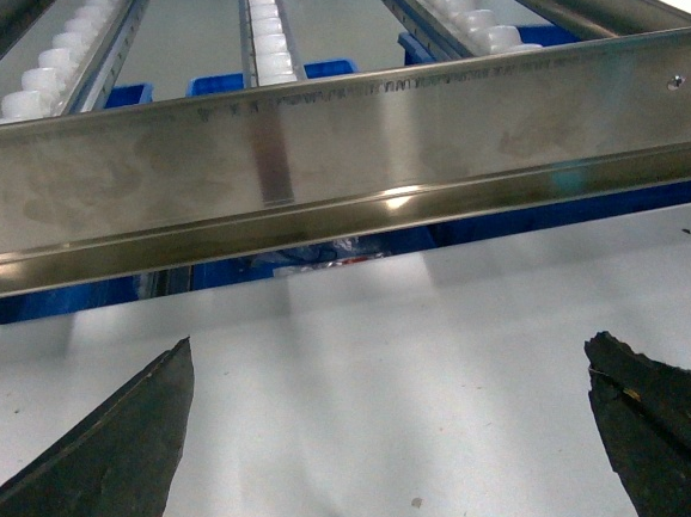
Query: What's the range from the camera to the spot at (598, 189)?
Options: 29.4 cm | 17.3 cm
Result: 29.4 cm
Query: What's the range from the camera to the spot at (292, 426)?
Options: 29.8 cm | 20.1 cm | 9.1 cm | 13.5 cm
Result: 29.8 cm
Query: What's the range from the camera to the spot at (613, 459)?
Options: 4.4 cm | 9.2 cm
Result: 9.2 cm
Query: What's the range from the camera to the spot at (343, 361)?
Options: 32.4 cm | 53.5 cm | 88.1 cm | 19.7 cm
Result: 32.4 cm
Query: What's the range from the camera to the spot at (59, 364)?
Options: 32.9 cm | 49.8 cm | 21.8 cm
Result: 32.9 cm
